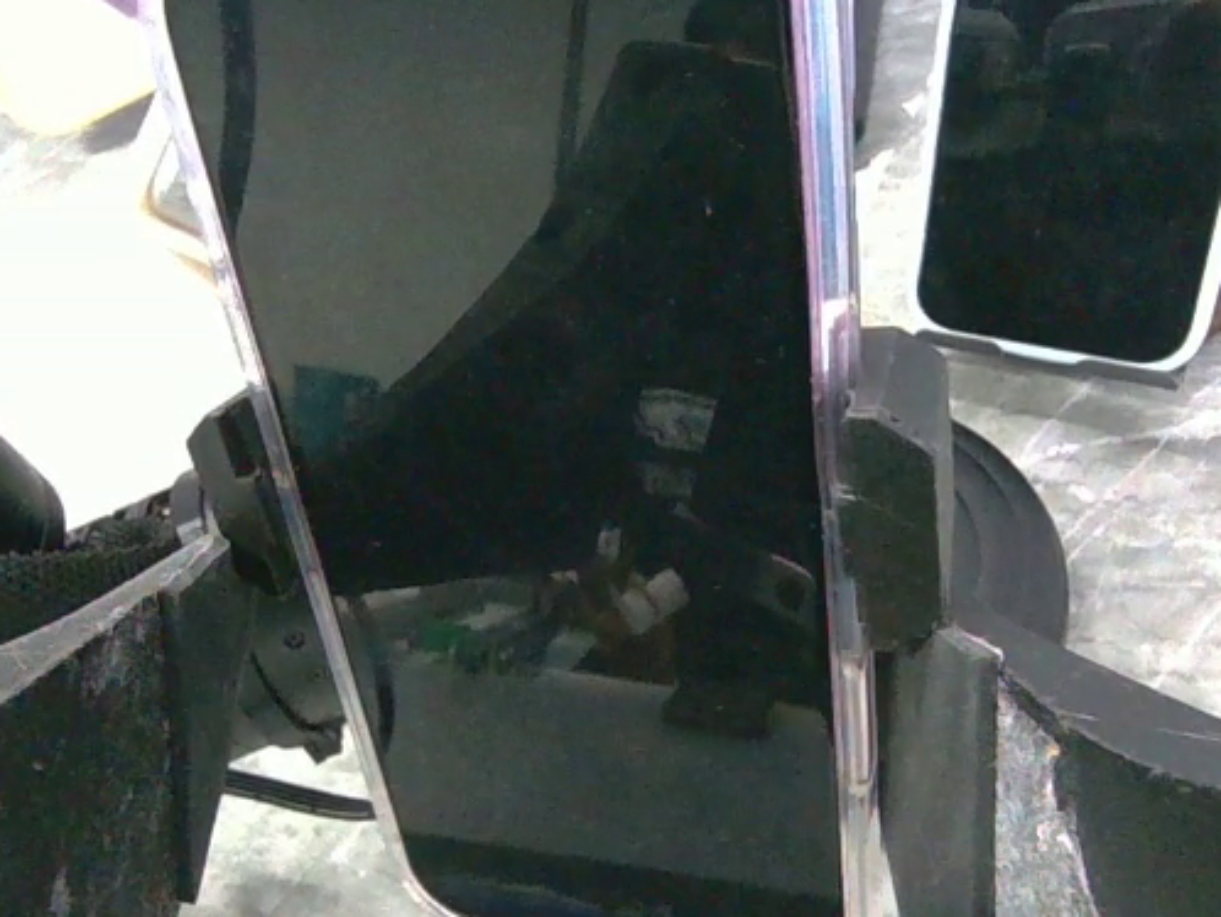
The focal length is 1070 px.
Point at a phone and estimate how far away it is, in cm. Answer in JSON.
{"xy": [503, 60], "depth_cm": 10.5}
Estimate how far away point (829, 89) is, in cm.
10.2
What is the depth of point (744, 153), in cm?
10.4
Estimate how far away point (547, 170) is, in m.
0.110
